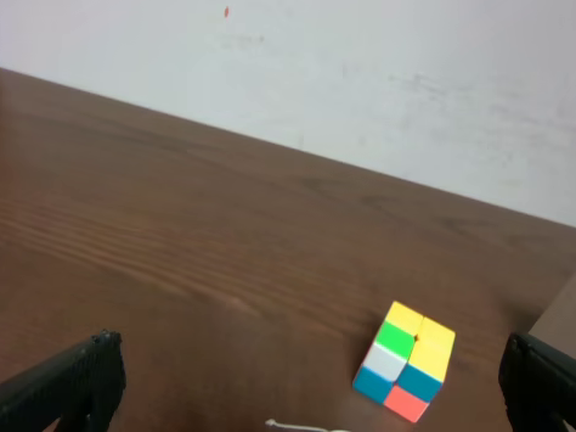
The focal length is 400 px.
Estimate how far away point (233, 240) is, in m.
0.398
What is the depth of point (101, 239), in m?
0.354
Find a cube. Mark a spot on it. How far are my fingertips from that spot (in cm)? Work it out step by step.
Where the fingertips would meet: pixel (302, 353), depth ~ 9.5 cm
Cube: pixel (402, 372), depth ~ 25.8 cm
Forward = object depth - fingertip depth = 25.8 - 9.5 = 16.3 cm
Right of the fingertips ~ 6.4 cm
Down from the fingertips ~ 7.0 cm
Distance = sqrt(forward**2 + right**2 + down**2) = sqrt(16.3**2 + 6.4**2 + 7.0**2) = 18.9 cm
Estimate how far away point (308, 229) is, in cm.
44.7
